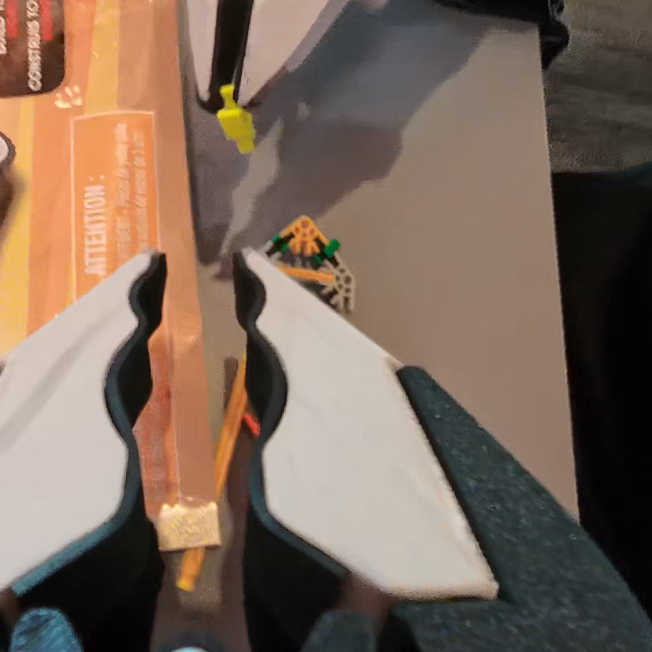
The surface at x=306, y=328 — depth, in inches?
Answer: 4.2in
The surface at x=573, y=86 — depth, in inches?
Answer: 52.0in
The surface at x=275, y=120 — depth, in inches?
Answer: 9.5in
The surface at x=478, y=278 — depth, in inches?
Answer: 9.8in
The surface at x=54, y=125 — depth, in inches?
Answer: 7.9in
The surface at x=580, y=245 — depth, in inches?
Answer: 14.3in
